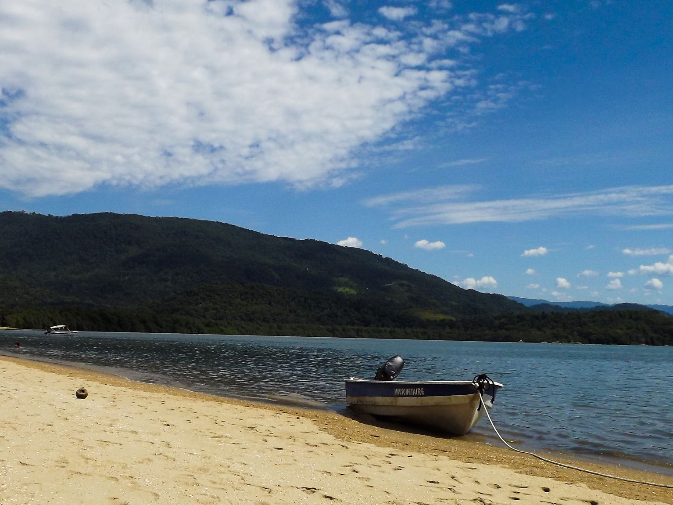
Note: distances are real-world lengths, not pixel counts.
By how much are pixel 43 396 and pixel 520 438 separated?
1410 cm

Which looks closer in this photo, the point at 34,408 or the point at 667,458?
the point at 34,408

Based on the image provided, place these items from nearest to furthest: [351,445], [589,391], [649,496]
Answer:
[649,496]
[351,445]
[589,391]

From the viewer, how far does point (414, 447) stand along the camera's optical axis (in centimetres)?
1314

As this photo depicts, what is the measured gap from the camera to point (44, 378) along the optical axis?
19383mm

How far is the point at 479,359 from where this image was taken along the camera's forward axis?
66667mm

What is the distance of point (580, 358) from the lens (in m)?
82.5

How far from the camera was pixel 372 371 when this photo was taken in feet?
133

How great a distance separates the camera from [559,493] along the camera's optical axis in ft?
29.6

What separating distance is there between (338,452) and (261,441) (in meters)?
1.60

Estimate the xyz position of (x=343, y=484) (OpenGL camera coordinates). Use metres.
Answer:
(0.09, -3.48, -7.52)

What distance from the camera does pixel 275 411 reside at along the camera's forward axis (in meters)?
16.4

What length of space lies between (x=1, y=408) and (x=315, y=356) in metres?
50.3

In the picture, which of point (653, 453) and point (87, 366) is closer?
point (653, 453)

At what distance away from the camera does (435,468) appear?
9.86 meters

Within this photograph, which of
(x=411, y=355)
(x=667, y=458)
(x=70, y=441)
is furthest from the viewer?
(x=411, y=355)

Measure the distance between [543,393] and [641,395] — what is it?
538cm

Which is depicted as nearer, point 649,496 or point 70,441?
point 70,441

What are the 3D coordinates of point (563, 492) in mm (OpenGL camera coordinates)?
(3853, -4179, -9145)

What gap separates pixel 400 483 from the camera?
26.6 ft

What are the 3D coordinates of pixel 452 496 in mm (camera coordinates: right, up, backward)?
(1675, -3628, -7610)

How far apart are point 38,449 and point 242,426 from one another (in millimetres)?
5523

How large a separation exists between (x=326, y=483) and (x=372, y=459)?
9.68 ft
